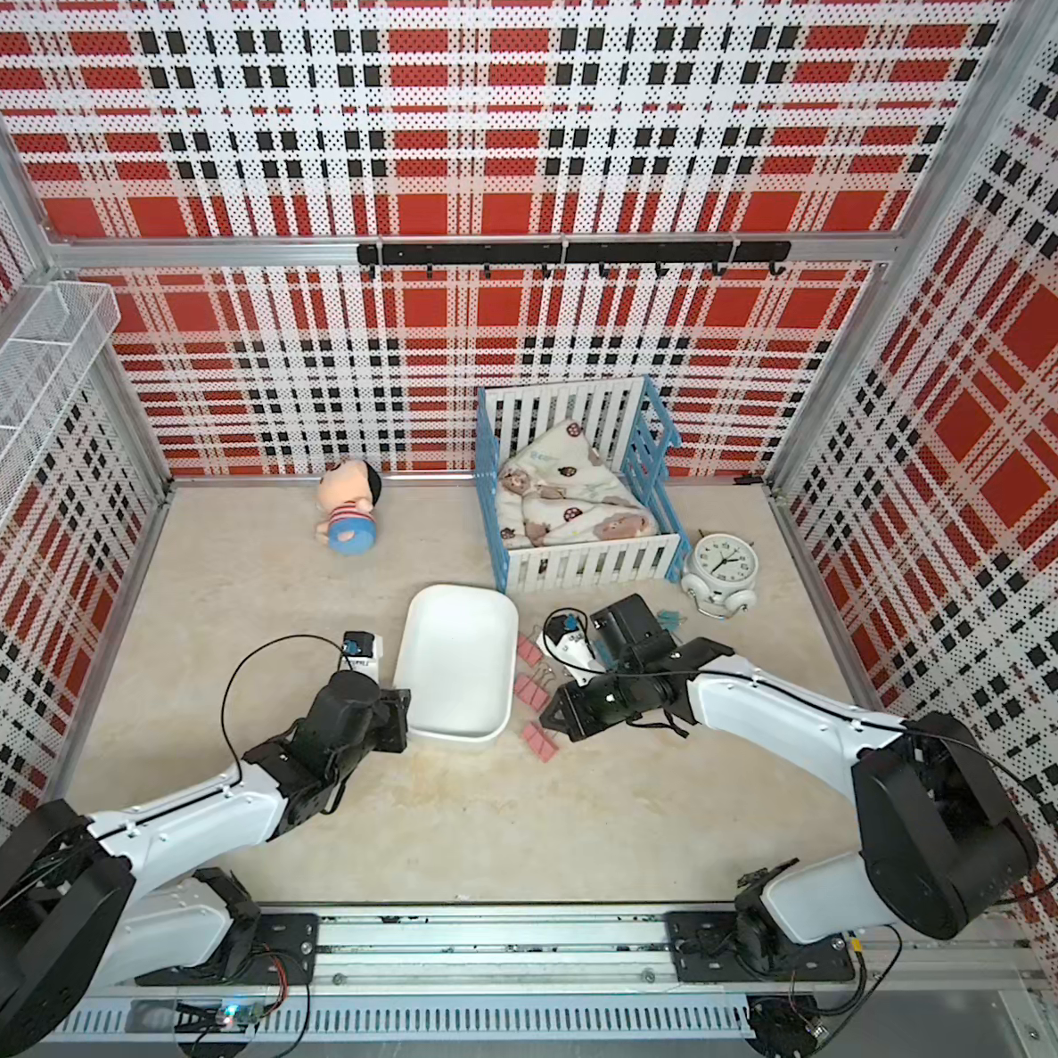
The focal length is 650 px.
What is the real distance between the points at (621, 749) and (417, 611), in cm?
35.1
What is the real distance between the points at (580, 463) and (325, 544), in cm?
47.2
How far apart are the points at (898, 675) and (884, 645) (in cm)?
5.1
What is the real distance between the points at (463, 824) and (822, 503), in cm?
83.8
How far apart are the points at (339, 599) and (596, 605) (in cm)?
42.4
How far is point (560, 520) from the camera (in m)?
1.09
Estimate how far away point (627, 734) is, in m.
0.92
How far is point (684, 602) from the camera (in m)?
1.05
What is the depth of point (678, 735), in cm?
71.0
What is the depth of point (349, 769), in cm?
70.7
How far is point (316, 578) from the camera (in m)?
1.10
